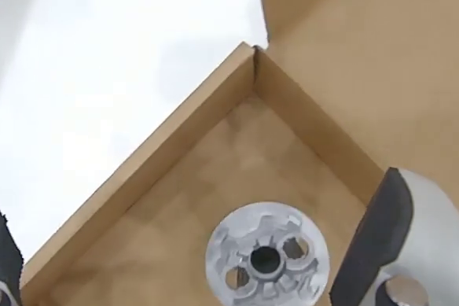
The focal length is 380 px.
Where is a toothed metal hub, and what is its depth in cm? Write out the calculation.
Position in the image: (267, 256)
Edge pixels: (206, 262), (328, 262)
Size in the image = 328 - 206 = 122 px
Actual size ≈ 5.8 cm
Distance from the camera = focal length · actual size / size in the image = 380 · 5.8 / 122 = 18.1 cm
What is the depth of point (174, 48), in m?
0.242
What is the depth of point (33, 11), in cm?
25.4
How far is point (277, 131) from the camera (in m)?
0.226
